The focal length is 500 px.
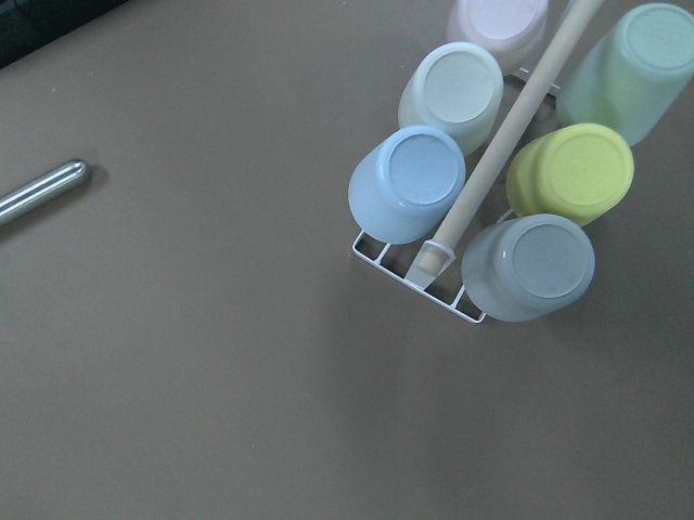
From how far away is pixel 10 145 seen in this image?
50.2 cm

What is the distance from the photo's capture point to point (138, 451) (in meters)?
0.447

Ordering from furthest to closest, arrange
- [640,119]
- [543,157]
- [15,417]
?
[15,417], [640,119], [543,157]

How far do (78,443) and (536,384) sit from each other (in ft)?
1.343

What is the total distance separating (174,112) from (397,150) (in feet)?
0.944

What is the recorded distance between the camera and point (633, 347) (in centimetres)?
44.0

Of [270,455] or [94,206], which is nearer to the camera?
[270,455]

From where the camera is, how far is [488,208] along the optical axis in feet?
1.527

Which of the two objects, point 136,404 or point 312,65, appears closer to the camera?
point 136,404

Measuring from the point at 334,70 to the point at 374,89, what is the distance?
0.146ft

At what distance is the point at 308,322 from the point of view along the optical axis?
458 millimetres

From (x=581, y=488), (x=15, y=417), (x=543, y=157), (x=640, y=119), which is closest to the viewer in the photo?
(x=543, y=157)

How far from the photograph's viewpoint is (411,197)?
0.311 metres

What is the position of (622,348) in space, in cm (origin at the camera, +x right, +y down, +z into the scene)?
(24.1, 7.5, 44.1)

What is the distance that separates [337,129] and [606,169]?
0.257m

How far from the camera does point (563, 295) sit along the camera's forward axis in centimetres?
30.3

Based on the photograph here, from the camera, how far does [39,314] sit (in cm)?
47.2

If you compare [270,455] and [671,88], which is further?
[270,455]

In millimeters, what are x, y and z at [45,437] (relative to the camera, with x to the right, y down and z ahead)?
(-273, 158, 454)

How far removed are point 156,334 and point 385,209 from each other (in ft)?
0.857

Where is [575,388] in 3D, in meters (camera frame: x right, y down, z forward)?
(0.197, 0.109, 0.437)

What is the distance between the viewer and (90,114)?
50.4 cm

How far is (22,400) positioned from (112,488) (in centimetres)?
11.7
